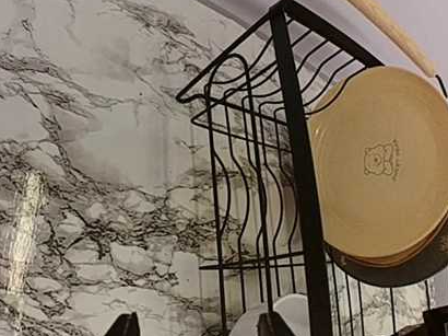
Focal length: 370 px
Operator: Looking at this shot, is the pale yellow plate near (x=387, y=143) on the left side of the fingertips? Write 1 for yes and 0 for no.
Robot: 0
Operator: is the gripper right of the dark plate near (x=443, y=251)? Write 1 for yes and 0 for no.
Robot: 0
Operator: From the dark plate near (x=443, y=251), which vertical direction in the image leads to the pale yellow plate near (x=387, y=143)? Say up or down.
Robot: up
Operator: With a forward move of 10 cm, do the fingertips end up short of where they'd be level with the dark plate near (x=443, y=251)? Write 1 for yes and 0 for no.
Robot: 1
